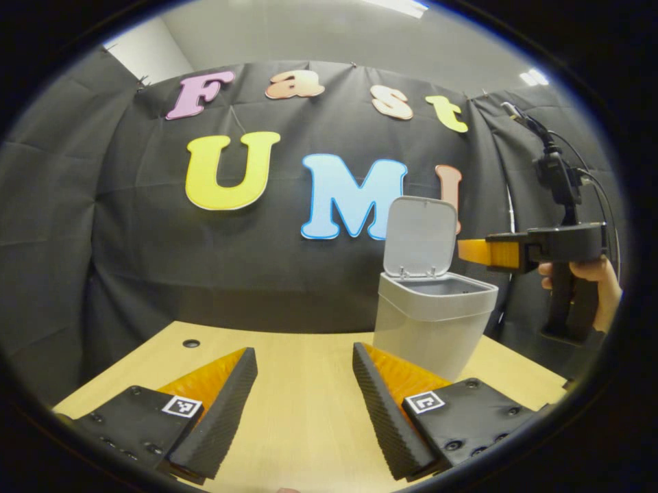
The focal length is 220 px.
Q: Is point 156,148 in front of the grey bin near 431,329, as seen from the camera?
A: No.
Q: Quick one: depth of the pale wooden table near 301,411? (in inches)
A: 13.4 inches.
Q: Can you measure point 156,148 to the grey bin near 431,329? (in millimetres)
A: 1162 millimetres.
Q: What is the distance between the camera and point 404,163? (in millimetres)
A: 844 millimetres.
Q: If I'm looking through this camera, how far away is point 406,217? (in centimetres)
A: 54.7 centimetres.
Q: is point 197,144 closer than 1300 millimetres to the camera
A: Yes.
